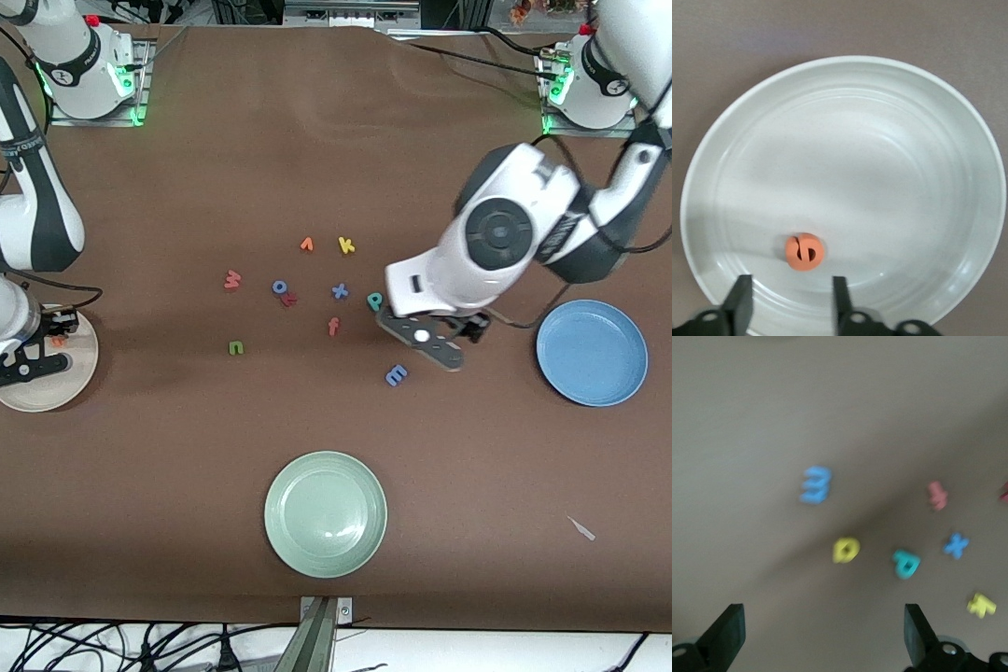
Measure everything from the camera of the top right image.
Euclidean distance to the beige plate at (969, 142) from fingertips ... 13.5cm
